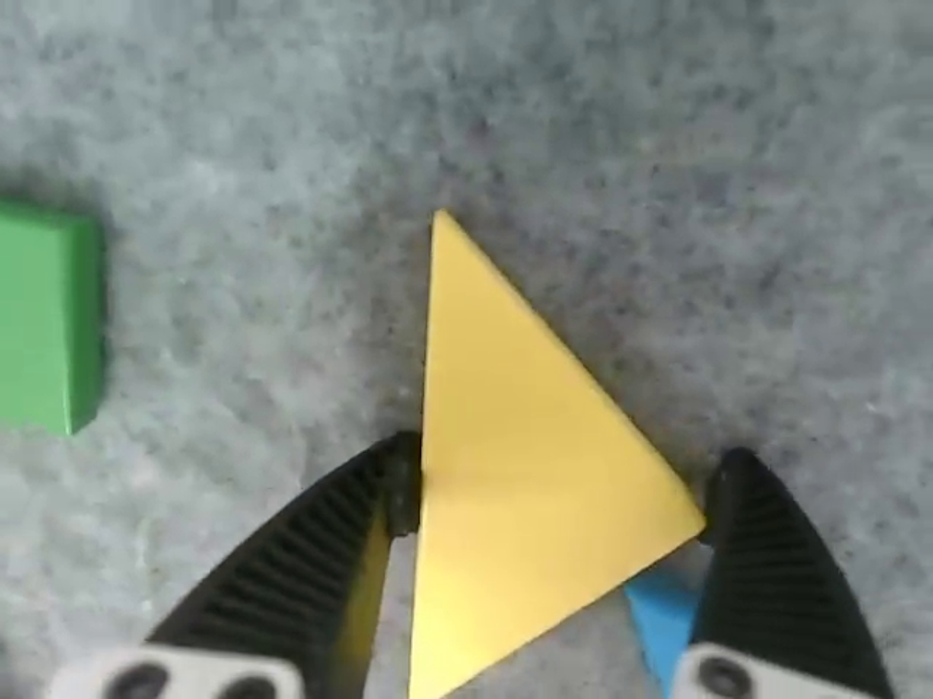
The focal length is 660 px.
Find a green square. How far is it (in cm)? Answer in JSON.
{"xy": [43, 319], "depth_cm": 10.2}
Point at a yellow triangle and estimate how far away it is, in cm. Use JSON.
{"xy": [510, 495], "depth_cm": 11.3}
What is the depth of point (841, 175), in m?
0.099
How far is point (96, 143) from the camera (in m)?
0.101
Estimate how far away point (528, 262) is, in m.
0.106
